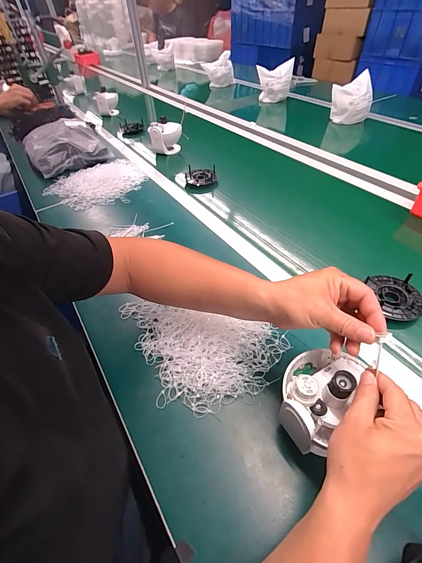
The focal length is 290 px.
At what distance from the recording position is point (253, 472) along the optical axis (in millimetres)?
352

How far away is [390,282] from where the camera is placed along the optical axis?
527 millimetres

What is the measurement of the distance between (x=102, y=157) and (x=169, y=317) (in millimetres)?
718

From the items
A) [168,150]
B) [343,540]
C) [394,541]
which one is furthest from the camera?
[168,150]

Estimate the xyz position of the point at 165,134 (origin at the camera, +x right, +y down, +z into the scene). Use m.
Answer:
(-0.157, -0.504, 0.980)

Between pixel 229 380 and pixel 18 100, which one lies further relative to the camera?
pixel 18 100

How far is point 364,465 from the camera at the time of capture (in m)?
0.237

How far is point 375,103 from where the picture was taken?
1.371 metres

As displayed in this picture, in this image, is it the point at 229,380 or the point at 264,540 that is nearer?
the point at 264,540

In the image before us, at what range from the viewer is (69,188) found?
853 mm

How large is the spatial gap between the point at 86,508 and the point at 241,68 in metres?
2.552

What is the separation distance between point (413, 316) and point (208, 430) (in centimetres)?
38.2

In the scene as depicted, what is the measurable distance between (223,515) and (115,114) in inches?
61.97

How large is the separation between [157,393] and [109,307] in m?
0.197

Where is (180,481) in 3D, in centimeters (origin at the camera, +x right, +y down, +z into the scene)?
(-3.7, 24.4, 34.8)

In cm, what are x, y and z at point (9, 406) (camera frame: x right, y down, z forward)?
(-17.0, 10.6, 24.1)

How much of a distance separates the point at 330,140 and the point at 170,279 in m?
1.165

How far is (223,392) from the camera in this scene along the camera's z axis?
0.411 meters

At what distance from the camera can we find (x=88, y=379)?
364 millimetres

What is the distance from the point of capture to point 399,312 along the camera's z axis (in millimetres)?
480

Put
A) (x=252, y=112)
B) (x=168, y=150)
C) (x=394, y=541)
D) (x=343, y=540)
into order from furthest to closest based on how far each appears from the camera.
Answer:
1. (x=252, y=112)
2. (x=168, y=150)
3. (x=394, y=541)
4. (x=343, y=540)

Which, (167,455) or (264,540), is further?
(167,455)

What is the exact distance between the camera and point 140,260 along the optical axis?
402mm
